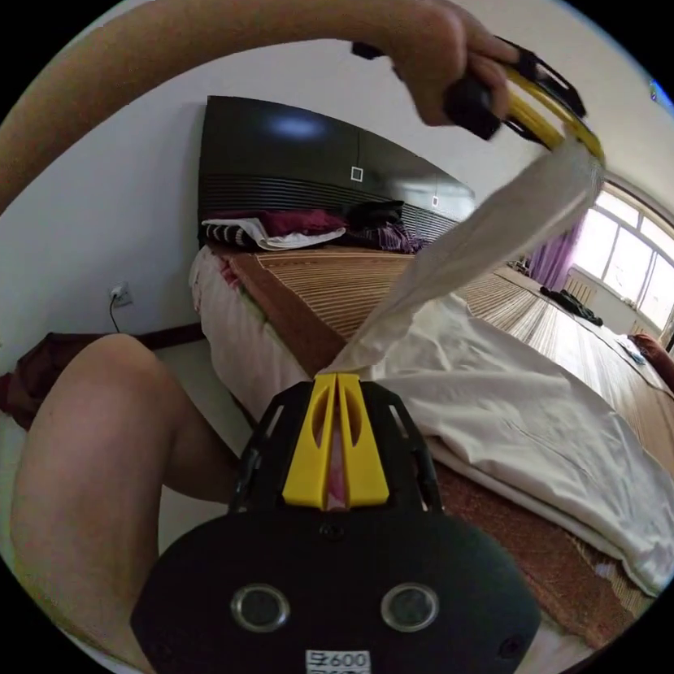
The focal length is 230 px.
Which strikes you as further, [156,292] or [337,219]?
[156,292]

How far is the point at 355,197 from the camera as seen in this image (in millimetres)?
1329

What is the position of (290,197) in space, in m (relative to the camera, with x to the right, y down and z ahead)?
(-0.244, -0.749, 1.113)

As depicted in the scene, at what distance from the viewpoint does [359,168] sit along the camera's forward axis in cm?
125.4

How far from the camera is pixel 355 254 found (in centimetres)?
83.4

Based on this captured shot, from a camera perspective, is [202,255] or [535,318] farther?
[202,255]

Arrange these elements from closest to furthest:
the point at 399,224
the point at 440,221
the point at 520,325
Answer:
the point at 520,325
the point at 399,224
the point at 440,221

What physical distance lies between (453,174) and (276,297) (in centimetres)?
234.8

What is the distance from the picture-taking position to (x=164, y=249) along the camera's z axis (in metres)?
1.023

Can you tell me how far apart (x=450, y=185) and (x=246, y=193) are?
186.9cm

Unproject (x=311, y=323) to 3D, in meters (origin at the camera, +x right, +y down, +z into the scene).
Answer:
(-0.040, -0.021, 0.374)

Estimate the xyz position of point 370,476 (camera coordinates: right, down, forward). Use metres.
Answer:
(0.010, 0.041, 0.061)

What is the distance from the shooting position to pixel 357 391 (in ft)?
0.323

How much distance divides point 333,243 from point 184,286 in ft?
3.107

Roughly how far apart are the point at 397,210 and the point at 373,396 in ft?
4.428

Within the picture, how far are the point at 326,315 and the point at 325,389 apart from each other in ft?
1.008

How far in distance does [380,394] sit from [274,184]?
128.9cm

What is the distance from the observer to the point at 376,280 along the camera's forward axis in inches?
24.25

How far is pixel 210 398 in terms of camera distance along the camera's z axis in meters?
1.037

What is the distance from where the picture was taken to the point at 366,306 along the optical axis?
0.466 m

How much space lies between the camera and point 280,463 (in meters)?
0.065

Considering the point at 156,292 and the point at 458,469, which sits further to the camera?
the point at 156,292

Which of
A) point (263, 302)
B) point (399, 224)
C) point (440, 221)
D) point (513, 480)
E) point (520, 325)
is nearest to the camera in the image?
point (513, 480)
